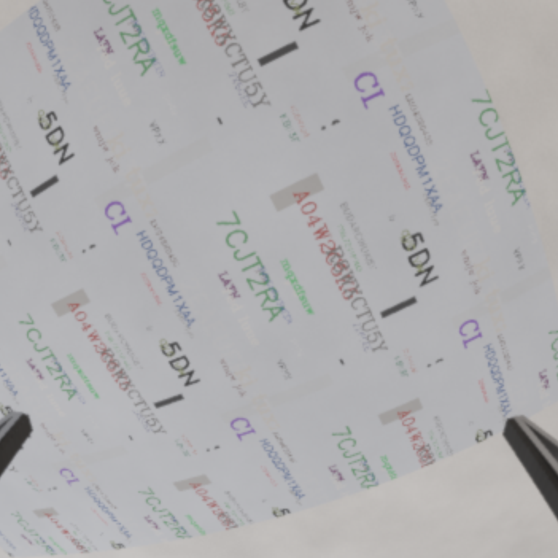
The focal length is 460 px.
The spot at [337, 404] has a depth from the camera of 156 millimetres.
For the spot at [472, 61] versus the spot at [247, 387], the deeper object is the spot at [247, 387].
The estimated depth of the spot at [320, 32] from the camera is 117 millimetres.
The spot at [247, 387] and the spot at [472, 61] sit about 126 millimetres from each other.
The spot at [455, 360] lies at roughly 149 millimetres from the camera.
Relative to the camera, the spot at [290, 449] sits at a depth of 163 millimetres.
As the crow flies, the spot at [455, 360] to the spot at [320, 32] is 113 millimetres.
